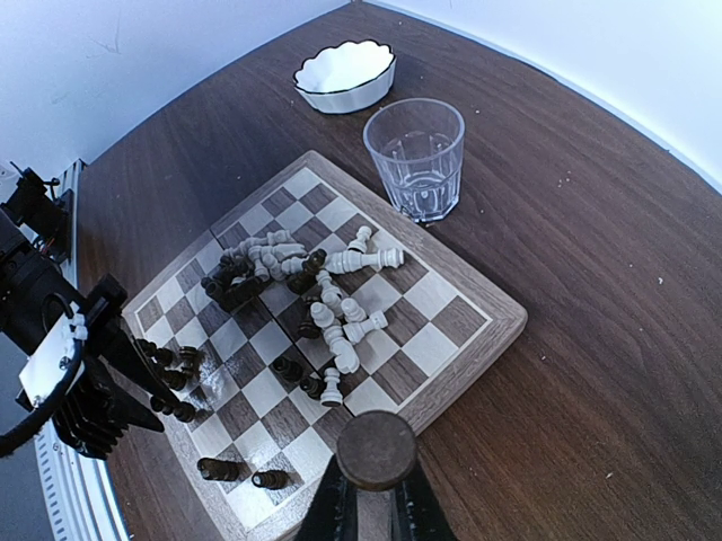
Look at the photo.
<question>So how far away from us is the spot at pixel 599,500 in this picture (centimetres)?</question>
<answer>20.3 centimetres.</answer>
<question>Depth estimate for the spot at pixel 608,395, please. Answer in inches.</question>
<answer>9.5 inches.</answer>
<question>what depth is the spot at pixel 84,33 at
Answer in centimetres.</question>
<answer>48.7 centimetres.</answer>
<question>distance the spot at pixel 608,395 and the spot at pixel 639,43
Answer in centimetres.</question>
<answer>38.1 centimetres.</answer>
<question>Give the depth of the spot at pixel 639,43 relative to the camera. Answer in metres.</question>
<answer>0.308 metres.</answer>
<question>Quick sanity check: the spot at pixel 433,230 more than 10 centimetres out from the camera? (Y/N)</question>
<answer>Y.</answer>
